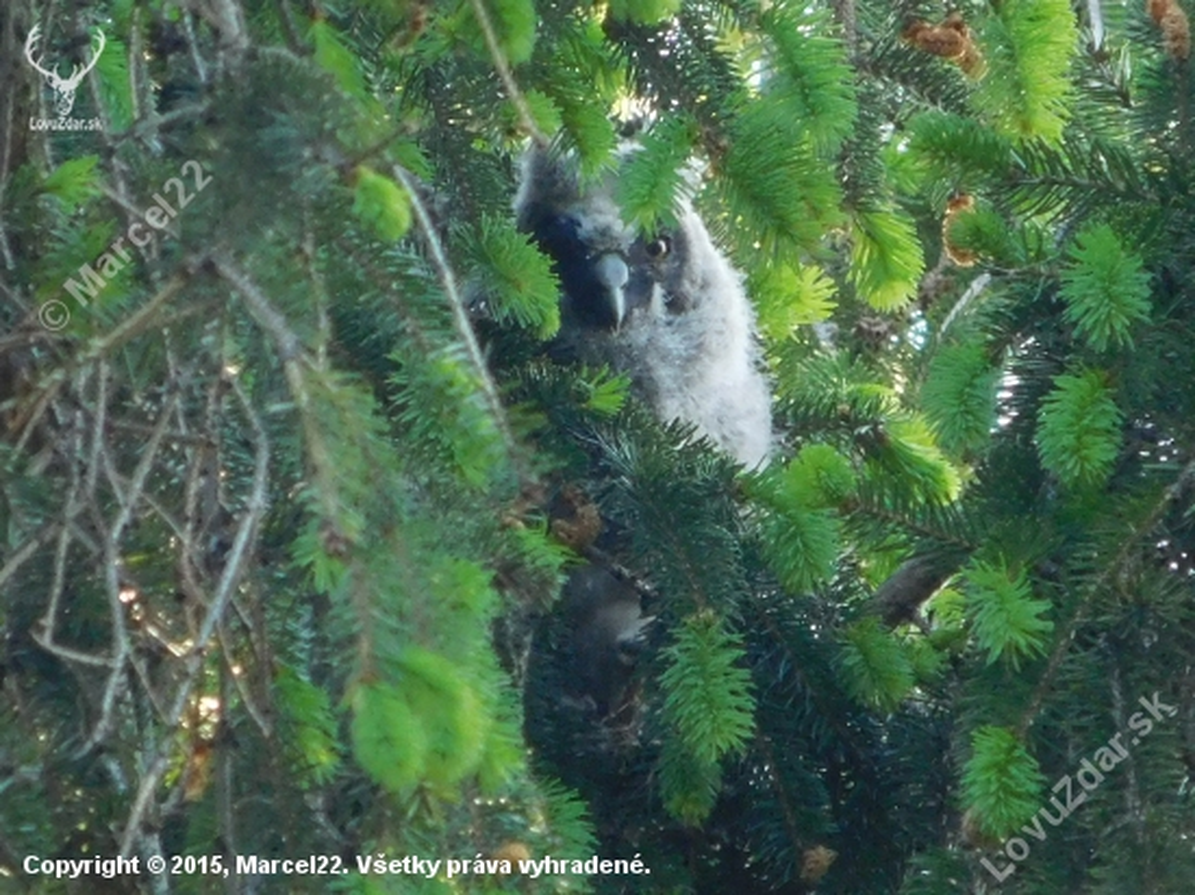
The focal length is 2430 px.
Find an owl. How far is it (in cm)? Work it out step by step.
Pixel: (650, 305)
Edges: (524, 157), (770, 448)
Span in pixels = √((770 − 524)² + (448 − 157)²) = 381 px
Real span ≈ 21.0 cm
Distance = focal length × real span ÷ span in pixels = 2430 × 21.0 ÷ 381 = 133.9 cm
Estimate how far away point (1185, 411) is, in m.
0.86
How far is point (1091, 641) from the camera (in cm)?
85.6
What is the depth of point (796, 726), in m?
0.96
